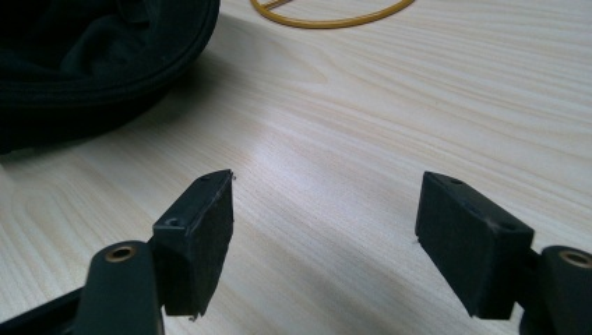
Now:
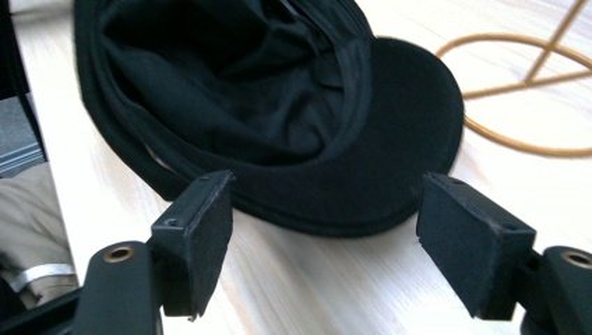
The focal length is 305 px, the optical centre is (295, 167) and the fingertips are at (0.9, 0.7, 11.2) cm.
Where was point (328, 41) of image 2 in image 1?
out of view
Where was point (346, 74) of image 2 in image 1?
[149, 5]
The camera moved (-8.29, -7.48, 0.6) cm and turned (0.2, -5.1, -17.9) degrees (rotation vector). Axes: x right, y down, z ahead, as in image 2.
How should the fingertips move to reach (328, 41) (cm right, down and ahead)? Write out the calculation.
Same point in image 1: out of view, so can't triangulate
Estimated depth: about 24.2 cm
Right of the camera = (x - centre x) * depth / focal length = (328 - 295) * 24.2 / 305 = 2.6 cm
Down from the camera = (y - centre y) * depth / focal length = (41 - 167) * 24.2 / 305 = -10.0 cm
From the fingertips = (right, down, depth) - fingertips = (2.6, -10.0, 24.2) - (0.9, 0.7, 11.2) = (1.7, -10.7, 13.0) cm
Between the fingers? no
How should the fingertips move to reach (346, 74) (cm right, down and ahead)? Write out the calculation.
Same point in image 1: (149, 5)
Lens distortion: small
Without the rotation = (149, 5) rotated by (-0.2, 5.1, 17.9) degrees = (235, -21)
Disparity in x = 235 - 346 = -111 px
Pixels from centre = 235 - 295 = -60 px
Depth = (focal length * move right - pixels from centre * move ahead) / disparity = (305 * (-8.29) - (-60) * 0.6) / (-111) = (-2528.45 - (-36)) / (-111) = -2492.45 / (-111) = 22.5 cm
Right of the camera = (x - centre x) * depth / focal length = (346 - 295) * 22.5 / 305 = 3.8 cm
Down from the camera = (y - centre y) * depth / focal length = (74 - 167) * 22.5 / 305 = -6.9 cm
From the fingertips = (right, down, depth) - fingertips = (3.8, -6.9, 22.5) - (0.9, 0.7, 11.2) = (2.9, -7.6, 11.3) cm
Between the fingers? no
